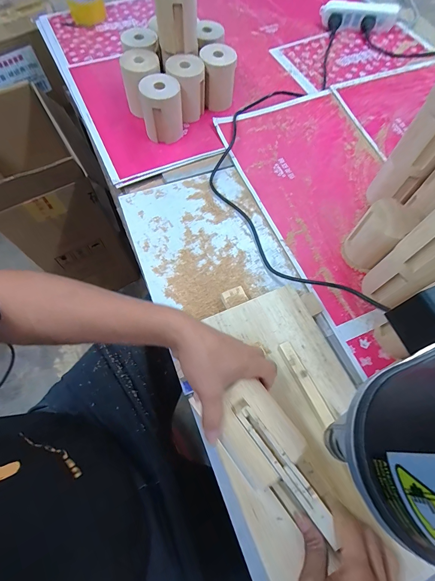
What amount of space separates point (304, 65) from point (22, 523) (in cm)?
106.4

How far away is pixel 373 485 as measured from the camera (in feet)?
0.47

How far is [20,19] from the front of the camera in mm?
1079

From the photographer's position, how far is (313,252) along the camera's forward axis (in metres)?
0.55

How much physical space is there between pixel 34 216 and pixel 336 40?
0.95 m

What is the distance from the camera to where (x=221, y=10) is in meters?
0.84

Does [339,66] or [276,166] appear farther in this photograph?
[339,66]

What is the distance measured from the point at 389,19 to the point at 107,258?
1.08 m

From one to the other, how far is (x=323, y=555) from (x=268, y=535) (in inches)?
3.37

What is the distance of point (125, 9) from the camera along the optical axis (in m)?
0.88

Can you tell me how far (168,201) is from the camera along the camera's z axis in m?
0.59

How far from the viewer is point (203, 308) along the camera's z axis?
492 millimetres

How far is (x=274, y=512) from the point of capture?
34.8 centimetres

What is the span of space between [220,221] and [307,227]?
17.0 centimetres

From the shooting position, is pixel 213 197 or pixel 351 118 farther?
pixel 351 118

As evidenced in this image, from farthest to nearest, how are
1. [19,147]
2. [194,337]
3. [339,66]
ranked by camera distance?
[19,147], [339,66], [194,337]

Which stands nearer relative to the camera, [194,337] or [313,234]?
[194,337]

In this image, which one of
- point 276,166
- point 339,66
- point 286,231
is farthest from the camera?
point 339,66

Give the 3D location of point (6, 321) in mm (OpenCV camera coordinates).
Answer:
(-215, 32, 299)

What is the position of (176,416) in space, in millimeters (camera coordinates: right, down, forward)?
(-141, 438, 1024)

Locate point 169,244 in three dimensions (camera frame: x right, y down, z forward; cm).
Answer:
(-8.9, -8.5, 54.6)

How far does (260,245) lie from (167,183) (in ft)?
0.77

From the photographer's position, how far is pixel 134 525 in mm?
390
